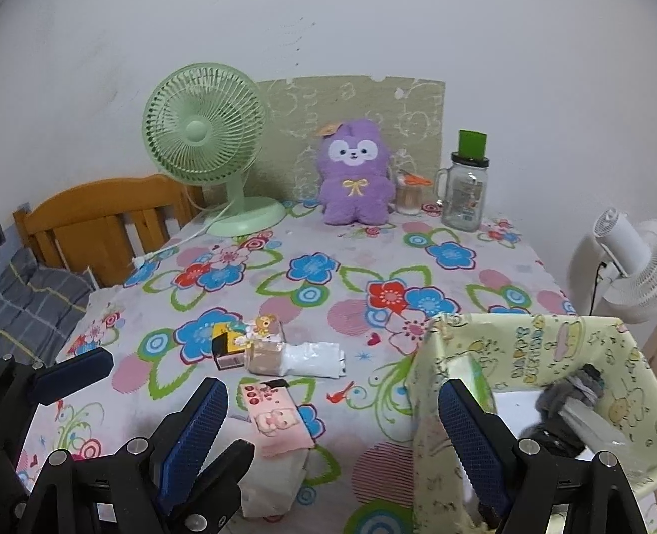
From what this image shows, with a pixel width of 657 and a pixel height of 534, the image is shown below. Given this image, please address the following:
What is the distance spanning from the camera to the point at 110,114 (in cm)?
60.9

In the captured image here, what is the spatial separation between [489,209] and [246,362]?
630 mm

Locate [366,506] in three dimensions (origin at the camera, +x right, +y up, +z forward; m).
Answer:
(0.027, -0.172, 0.172)

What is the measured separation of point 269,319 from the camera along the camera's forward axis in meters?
0.320

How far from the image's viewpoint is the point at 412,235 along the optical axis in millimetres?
529

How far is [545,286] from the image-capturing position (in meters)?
0.390

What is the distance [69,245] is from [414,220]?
1.099 metres

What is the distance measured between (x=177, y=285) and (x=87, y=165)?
26.11 inches

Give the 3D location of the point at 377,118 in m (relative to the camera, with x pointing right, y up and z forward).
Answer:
(0.101, 0.317, 0.596)

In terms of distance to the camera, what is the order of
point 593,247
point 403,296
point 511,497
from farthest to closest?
point 593,247 > point 403,296 > point 511,497

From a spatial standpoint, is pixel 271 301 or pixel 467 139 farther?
pixel 467 139

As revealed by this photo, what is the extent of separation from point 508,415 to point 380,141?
52.4 cm

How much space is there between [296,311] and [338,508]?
0.768 feet

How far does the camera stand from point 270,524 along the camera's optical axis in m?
0.161

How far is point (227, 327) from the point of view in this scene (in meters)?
0.309

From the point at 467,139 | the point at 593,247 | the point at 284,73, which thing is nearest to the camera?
the point at 467,139

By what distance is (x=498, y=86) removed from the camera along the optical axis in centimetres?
50.8

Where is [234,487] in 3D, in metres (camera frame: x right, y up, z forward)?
(-0.035, -0.078, 0.086)

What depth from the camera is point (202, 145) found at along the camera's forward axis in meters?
0.434

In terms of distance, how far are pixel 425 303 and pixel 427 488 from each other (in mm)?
257

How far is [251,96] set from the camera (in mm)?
417

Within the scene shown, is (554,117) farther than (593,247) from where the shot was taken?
No

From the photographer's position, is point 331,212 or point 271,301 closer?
point 271,301
